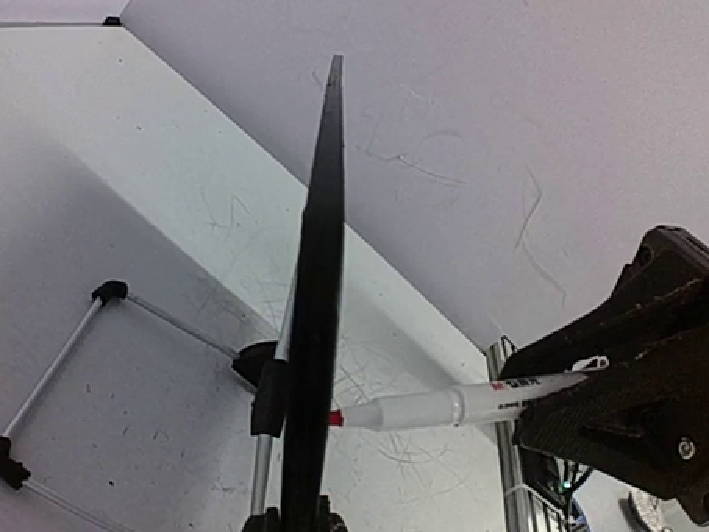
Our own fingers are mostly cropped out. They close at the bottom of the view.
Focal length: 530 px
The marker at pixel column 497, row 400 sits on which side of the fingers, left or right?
right
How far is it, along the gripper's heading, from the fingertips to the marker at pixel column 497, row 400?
3.3 centimeters
